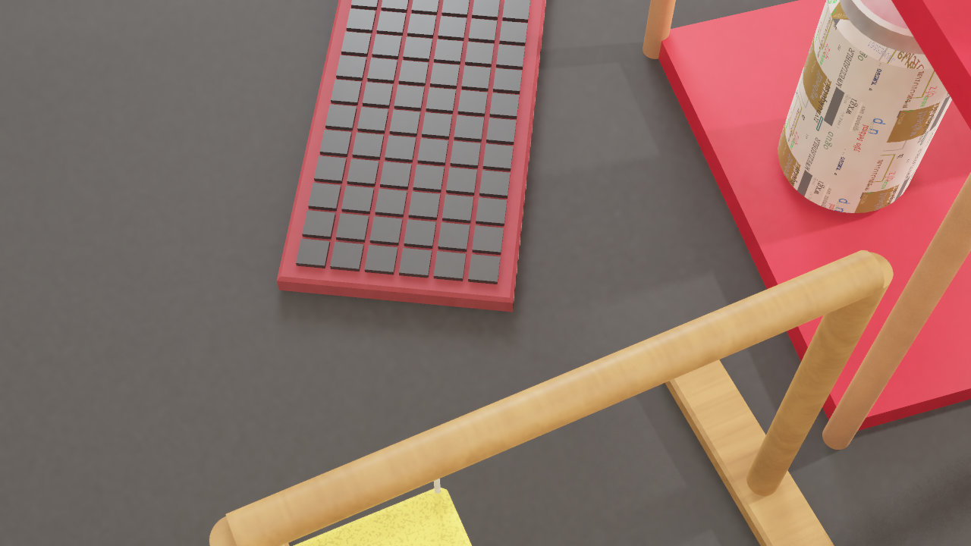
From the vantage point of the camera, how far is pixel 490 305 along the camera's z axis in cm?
69.2

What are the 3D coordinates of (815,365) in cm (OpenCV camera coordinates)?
(13.4, 3.7, 51.3)

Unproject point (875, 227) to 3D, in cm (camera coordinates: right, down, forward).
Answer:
(21.8, -2.5, 70.7)

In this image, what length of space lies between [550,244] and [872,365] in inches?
8.15

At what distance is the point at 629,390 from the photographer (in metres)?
0.431

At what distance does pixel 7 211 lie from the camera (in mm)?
730

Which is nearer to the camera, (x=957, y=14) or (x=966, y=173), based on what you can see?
(x=957, y=14)

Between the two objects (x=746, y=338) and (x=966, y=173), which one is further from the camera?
(x=966, y=173)

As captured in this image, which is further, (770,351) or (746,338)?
(770,351)

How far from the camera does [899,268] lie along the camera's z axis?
694 millimetres

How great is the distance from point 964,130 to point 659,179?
181 millimetres

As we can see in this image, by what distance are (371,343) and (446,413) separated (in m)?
0.058

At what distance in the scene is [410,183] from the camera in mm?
725

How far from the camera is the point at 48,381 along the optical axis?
67.5 centimetres

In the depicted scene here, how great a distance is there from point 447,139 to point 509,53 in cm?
7.3

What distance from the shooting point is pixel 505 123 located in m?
0.743

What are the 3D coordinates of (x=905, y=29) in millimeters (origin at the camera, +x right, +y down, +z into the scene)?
(194, -113, 586)

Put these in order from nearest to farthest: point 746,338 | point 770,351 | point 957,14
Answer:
point 746,338 → point 957,14 → point 770,351

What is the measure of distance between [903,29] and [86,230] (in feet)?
1.483

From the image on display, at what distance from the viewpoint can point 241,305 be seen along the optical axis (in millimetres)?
699

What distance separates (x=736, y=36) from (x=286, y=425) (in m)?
0.363

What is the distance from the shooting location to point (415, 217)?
711 millimetres

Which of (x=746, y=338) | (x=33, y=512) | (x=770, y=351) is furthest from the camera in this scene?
(x=770, y=351)
